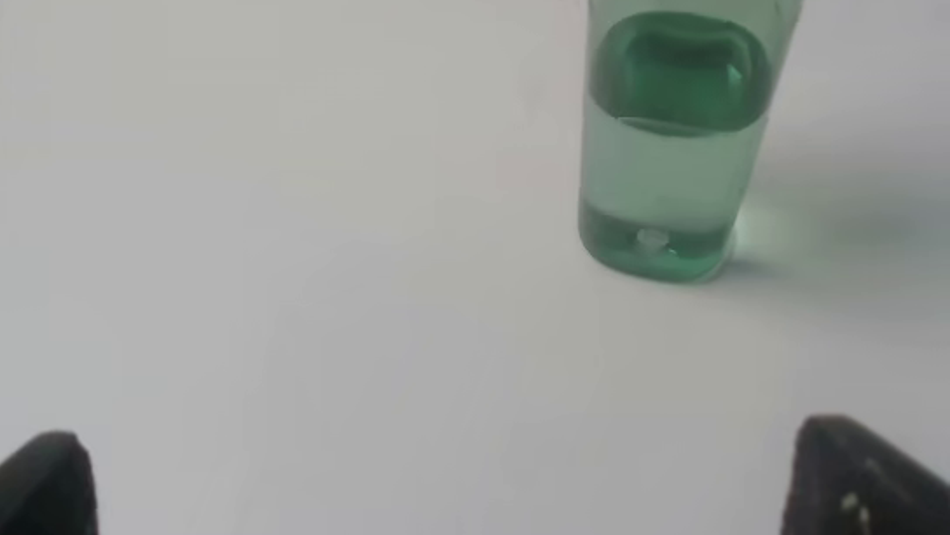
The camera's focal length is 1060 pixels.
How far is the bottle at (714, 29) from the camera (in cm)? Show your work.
Real size ≈ 6.3 cm
Endpoints: (588, 23), (790, 34)
Size in the image = √((790 - 588)² + (34 - 23)²) = 202 px
Depth = focal length · real size / size in the image = 1060 · 6.3 / 202 = 33.1 cm
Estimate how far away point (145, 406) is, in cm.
42.2
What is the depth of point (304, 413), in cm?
41.4
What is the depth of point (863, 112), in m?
0.483
